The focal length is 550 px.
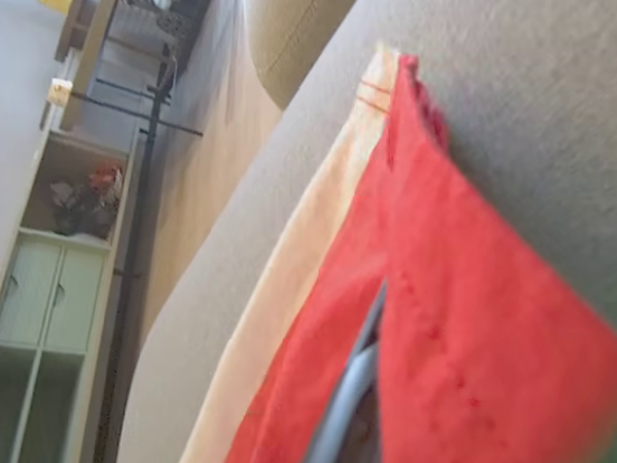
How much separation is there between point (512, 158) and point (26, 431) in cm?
232.4

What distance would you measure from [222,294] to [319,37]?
0.297m

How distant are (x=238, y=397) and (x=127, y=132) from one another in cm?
249.5

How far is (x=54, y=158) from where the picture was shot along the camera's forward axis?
8.147 feet

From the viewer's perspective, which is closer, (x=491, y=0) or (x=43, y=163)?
(x=491, y=0)

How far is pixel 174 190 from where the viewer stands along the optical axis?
2375mm

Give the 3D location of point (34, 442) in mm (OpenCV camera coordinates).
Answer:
(-899, 698, 2147)

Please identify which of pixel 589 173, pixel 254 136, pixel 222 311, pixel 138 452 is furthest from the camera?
pixel 254 136

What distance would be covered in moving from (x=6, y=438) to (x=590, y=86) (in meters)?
2.355

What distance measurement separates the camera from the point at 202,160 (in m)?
2.088

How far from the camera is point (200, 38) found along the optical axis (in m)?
2.595

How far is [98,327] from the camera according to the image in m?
2.213

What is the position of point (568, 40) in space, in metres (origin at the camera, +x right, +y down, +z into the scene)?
(0.068, -0.050, 0.132)

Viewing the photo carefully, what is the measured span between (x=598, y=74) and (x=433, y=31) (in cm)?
8.8

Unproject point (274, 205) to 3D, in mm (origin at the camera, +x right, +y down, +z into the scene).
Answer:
(-17, -15, 310)

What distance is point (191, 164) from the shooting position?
7.306 feet

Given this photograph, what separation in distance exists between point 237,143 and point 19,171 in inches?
57.07

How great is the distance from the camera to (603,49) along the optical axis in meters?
0.121

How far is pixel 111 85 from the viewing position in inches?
103.07

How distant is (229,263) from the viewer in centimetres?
36.5

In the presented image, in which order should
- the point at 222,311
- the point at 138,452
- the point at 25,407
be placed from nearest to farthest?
the point at 222,311
the point at 138,452
the point at 25,407

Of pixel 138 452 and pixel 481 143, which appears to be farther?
pixel 138 452
